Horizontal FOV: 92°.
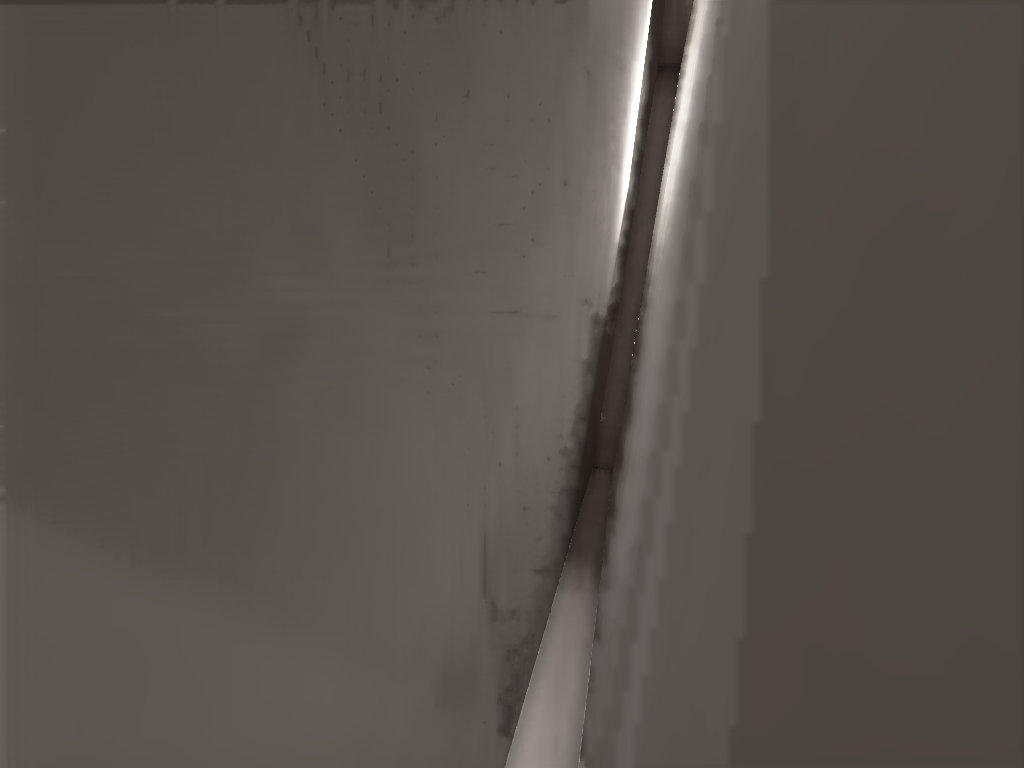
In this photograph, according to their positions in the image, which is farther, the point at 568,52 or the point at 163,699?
the point at 568,52

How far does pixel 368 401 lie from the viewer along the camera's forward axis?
21.7 cm

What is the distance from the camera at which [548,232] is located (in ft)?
1.819

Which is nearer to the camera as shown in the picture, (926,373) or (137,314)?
(926,373)

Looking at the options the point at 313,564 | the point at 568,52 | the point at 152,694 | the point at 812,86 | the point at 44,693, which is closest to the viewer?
the point at 44,693

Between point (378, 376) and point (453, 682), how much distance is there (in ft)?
1.208

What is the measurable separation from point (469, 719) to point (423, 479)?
0.422m

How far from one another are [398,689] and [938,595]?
12.96 inches

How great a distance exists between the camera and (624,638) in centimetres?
49.1

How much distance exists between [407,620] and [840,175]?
0.313 meters

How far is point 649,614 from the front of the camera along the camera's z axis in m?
0.336

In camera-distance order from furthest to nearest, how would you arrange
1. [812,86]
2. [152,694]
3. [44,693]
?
[812,86]
[152,694]
[44,693]

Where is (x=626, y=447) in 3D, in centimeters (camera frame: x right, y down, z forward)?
(33.0, 18.3, 142.1)

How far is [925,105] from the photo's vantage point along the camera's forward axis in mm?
87

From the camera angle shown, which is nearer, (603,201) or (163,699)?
(163,699)

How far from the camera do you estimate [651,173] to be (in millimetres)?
3448

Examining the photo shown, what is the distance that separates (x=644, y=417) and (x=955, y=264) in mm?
724

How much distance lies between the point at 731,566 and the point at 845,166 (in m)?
0.119

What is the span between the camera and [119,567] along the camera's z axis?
0.115 meters

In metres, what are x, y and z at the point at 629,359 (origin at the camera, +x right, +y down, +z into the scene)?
(0.851, -0.177, 3.564)

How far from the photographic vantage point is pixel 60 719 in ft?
0.353

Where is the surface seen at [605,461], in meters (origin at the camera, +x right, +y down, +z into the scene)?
(0.693, 0.575, 3.651)

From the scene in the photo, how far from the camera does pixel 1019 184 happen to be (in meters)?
0.061
